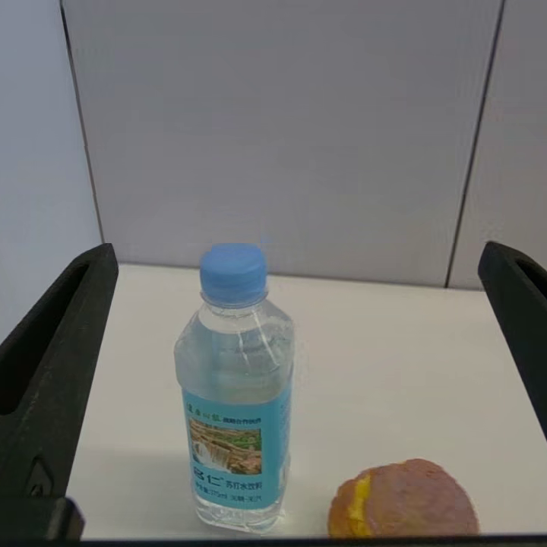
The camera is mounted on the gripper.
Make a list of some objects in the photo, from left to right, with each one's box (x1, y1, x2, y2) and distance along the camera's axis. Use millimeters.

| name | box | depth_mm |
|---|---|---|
| clear plastic water bottle | [174, 244, 294, 533] | 237 |
| brown bread bun | [327, 459, 479, 538] | 250 |

